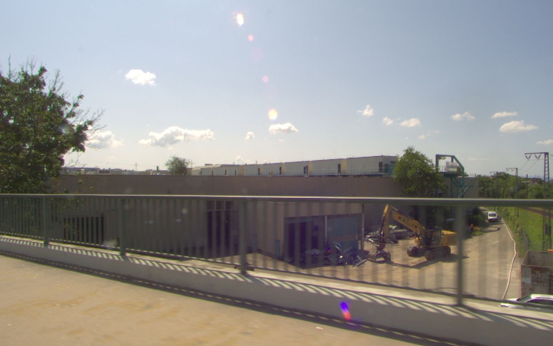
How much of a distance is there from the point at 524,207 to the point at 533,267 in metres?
30.3

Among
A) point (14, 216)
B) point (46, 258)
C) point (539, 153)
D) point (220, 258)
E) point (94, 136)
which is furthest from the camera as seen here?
point (539, 153)

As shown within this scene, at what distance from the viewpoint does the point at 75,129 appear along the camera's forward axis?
18969 mm

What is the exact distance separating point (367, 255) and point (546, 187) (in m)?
24.3

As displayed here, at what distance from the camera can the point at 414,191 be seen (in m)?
65.5

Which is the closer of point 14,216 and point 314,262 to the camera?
point 14,216

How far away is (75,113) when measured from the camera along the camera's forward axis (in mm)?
19743

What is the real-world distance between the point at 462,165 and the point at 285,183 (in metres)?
41.3

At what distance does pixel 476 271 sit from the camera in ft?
121

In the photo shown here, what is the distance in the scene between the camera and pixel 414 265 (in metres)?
39.9

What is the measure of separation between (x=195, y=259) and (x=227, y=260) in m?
3.59

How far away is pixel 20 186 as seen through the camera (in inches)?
693

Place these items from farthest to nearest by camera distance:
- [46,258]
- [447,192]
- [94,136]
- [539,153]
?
[447,192], [539,153], [94,136], [46,258]

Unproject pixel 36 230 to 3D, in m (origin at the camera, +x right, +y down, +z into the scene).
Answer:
(-4.73, 1.10, 7.97)

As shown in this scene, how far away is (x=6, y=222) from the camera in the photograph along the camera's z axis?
876 centimetres

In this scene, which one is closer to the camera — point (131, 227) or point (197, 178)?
point (131, 227)

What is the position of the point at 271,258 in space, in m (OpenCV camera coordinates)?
(-0.48, 9.25, 43.12)

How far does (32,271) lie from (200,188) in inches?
1746

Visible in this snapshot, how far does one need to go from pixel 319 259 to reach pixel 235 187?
16.9m

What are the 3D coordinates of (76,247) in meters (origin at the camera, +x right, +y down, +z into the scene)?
(-3.48, 1.25, 6.99)

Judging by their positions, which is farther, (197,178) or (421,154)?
(421,154)

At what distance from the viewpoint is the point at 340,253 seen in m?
41.7

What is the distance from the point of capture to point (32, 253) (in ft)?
24.6
